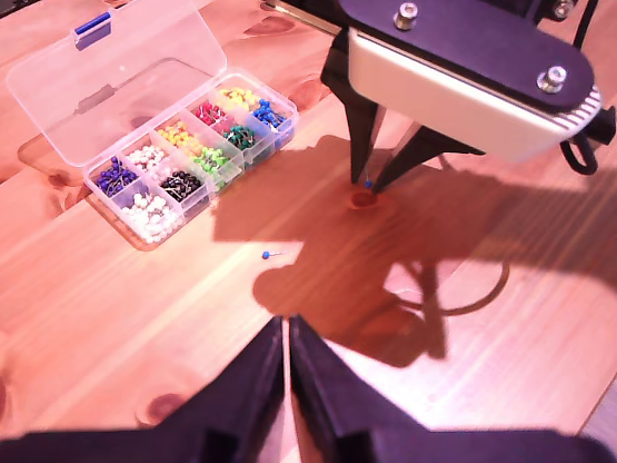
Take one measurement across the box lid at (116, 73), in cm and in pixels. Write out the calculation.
Real size ≈ 13.0 cm
Edges: (37, 124), (202, 20)
Size in pixels = √((202 − 37)² + (124 − 20)²) = 195 px
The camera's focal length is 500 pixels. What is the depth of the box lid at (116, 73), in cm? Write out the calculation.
Distance from the camera = focal length × real size ÷ size in pixels = 500 × 13.0 ÷ 195 = 33.3 cm
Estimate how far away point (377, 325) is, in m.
0.257
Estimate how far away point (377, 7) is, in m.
0.140
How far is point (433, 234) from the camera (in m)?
0.286
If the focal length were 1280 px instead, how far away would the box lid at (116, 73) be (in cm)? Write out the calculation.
Distance from the camera = focal length × real size ÷ size in pixels = 1280 × 13.0 ÷ 195 = 85.3 cm
